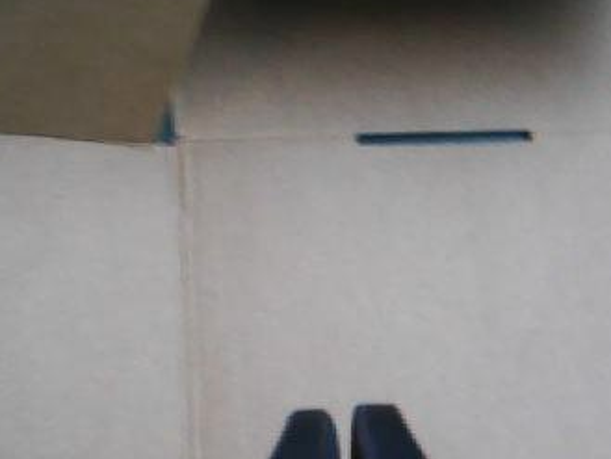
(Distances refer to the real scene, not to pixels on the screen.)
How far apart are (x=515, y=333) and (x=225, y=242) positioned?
0.327ft

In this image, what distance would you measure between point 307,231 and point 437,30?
0.09 metres

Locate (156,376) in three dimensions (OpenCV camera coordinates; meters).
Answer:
(-0.047, 0.046, 0.290)

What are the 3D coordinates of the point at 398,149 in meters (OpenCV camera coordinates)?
(0.032, -0.027, 0.312)

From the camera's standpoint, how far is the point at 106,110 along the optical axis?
0.29 metres

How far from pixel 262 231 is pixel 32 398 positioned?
0.09 m

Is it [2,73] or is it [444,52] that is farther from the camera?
[444,52]

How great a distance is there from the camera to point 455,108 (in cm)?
31.7

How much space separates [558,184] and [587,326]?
0.05 m

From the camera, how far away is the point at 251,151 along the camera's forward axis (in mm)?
309

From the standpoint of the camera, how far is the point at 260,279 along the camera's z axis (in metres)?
0.30

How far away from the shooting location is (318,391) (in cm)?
29.2

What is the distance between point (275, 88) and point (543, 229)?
0.10 m

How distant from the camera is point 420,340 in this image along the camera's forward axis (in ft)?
0.97

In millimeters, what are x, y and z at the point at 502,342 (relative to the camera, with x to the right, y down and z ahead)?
(64, 37, 298)

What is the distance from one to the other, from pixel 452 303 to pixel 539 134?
68mm

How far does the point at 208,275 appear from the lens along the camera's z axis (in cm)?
29.8

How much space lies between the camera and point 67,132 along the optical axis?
304 millimetres

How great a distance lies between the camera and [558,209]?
0.31 m
